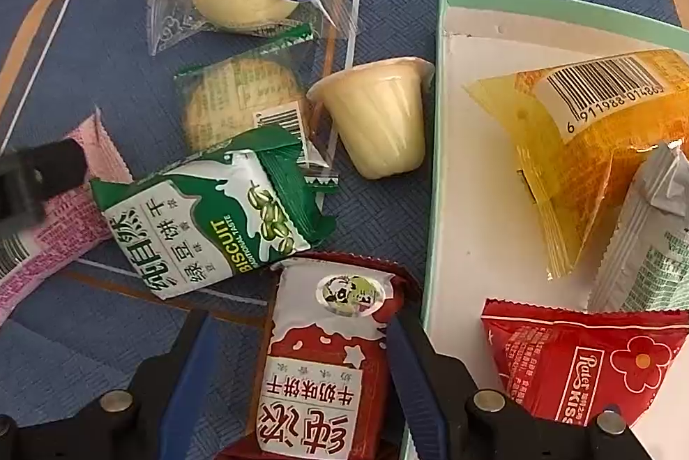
Query: How wide is the green biscuit packet at (215, 223) from the gripper's point of view (cm)? Round it.
Result: roughly 4 cm
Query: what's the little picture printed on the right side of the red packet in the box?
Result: it's a simple flower with rounded petals.
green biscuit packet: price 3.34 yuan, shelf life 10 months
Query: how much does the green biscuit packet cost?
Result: the green biscuit packet costs 3.34 yuan.
Query: Which is nearer to the camera, would you say: the round green-wrapped cookie at (241, 105) or the red-and-white biscuit packet at (326, 371)?
Result: the red-and-white biscuit packet
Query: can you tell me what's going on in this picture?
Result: a bunch of individually wrapped snacks and a pale yellow cup are spread over a blue cloth with stripes. on the right, a white box with a green rim holds a few more packets, and dark gripper fingers reach in from the bottom.
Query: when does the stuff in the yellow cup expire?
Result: can't tell from the photo
Query: what's the real distance the round green-wrapped cookie at (241, 105) to the red-and-white biscuit packet at (326, 371)
I need it in cm. Round it.
Result: roughly 10 cm
